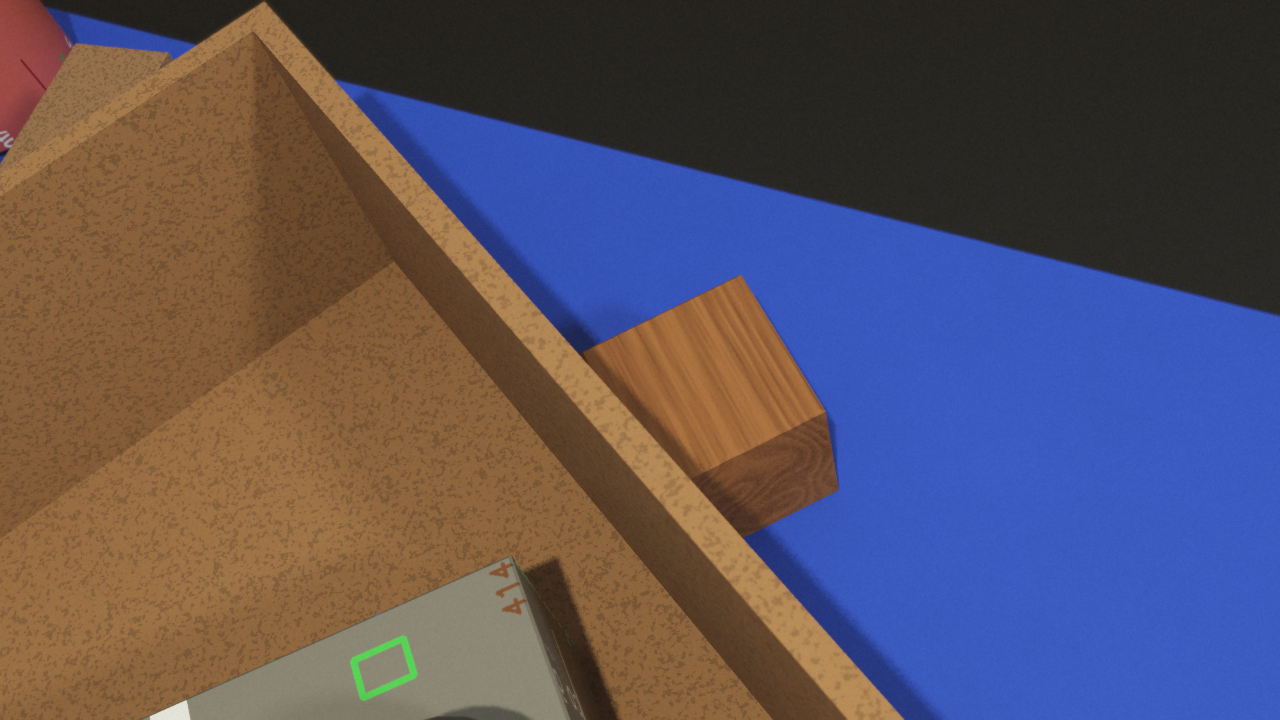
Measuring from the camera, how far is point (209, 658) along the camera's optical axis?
42.1cm

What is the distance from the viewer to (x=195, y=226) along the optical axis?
0.42 meters

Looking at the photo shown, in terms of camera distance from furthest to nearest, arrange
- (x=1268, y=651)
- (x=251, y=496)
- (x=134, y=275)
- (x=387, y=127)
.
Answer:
1. (x=387, y=127)
2. (x=251, y=496)
3. (x=134, y=275)
4. (x=1268, y=651)

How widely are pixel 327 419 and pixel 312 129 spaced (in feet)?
0.32

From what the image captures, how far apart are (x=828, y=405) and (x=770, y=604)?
16.3 cm

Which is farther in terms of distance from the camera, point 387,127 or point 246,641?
point 387,127

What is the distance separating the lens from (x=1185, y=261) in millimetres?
1164

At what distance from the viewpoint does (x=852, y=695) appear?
0.850ft

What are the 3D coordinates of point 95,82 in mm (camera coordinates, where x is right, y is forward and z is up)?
(-183, 457, 93)

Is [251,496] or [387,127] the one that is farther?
[387,127]

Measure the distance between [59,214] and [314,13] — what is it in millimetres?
1221

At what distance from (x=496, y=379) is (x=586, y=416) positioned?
0.459 ft

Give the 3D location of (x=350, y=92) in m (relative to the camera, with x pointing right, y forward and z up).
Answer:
(-0.115, 0.539, 0.106)

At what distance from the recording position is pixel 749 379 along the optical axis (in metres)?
0.38

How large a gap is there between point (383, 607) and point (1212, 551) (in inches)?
9.59

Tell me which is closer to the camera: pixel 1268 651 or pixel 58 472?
pixel 1268 651

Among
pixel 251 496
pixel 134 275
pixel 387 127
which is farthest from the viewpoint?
pixel 387 127

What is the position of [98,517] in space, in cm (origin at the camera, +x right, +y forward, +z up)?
(-18.2, 45.6, -5.3)

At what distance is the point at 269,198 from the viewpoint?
0.43 m

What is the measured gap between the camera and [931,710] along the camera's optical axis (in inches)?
14.70

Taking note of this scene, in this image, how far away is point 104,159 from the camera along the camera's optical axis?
38.7 cm

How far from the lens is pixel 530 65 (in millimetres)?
1434

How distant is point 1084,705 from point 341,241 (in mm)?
278
